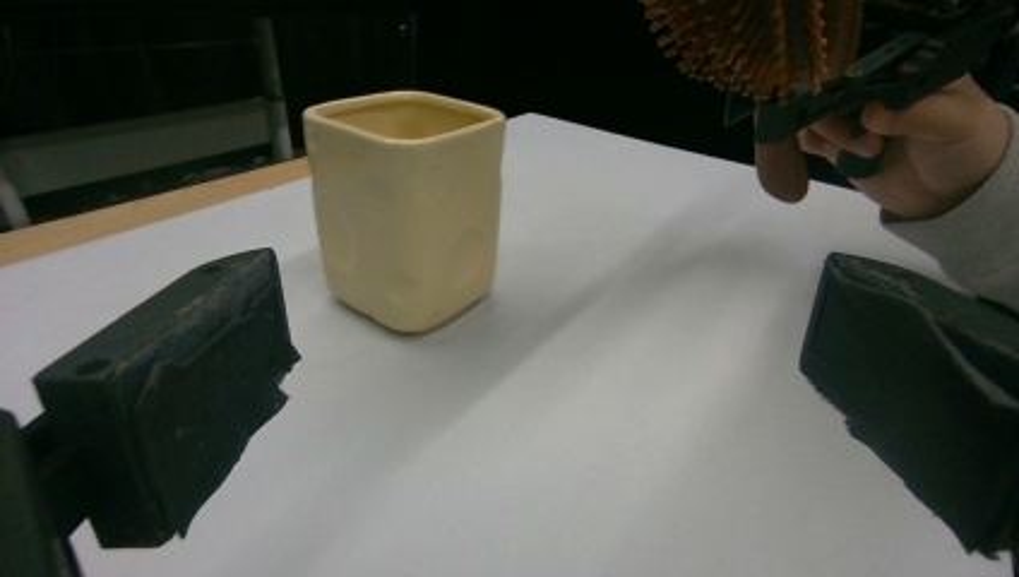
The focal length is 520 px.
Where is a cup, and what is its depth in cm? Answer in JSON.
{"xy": [404, 147], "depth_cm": 22.5}
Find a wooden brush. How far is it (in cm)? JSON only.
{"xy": [763, 46], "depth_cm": 19.4}
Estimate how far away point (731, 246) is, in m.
0.415
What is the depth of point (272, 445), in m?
0.219
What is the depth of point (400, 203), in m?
0.240
